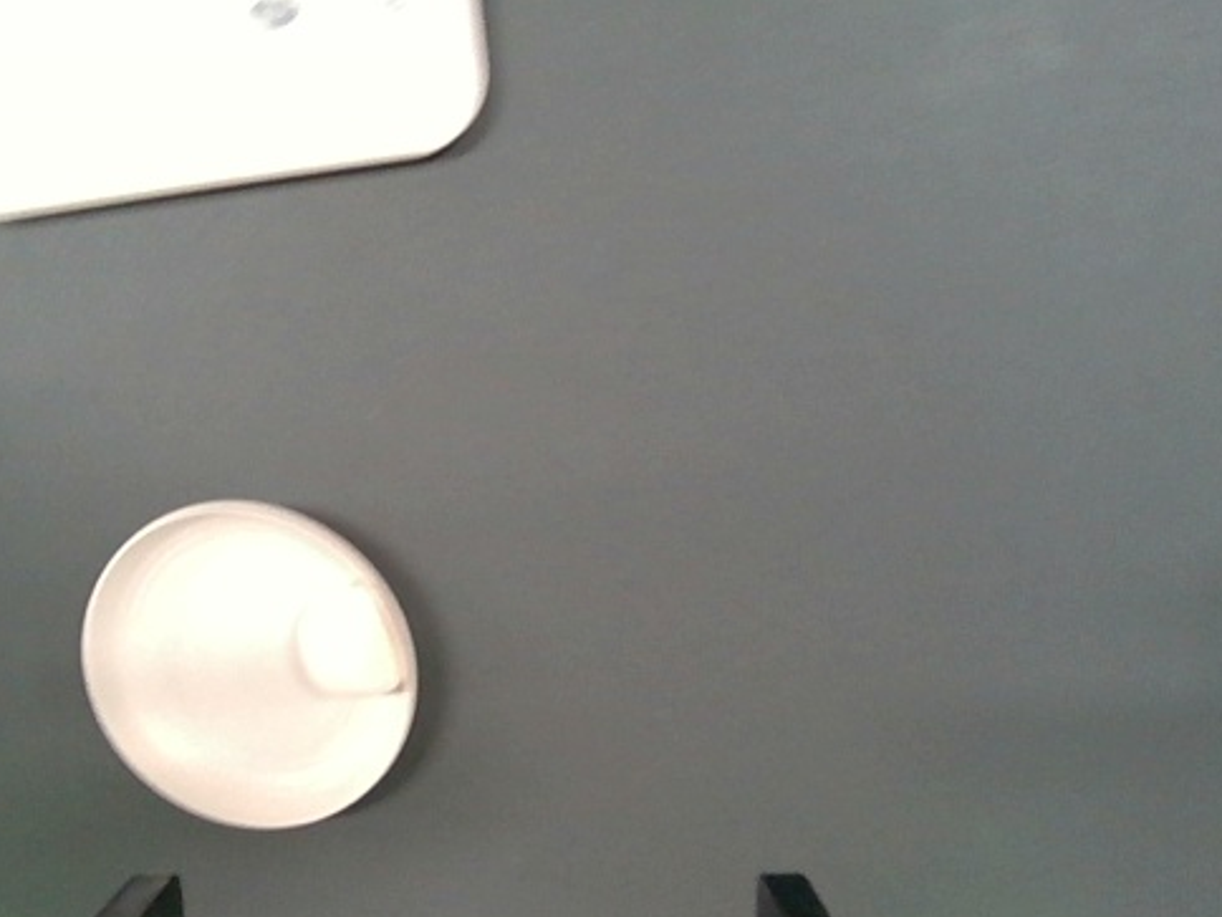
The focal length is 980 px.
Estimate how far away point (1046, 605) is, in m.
0.523
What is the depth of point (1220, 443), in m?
0.494
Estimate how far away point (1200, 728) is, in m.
0.531
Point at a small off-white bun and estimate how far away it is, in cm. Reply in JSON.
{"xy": [352, 642], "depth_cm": 55.3}
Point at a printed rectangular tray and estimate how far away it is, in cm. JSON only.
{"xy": [183, 66], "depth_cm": 49.8}
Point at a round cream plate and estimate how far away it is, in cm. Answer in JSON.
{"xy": [220, 673], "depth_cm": 57.9}
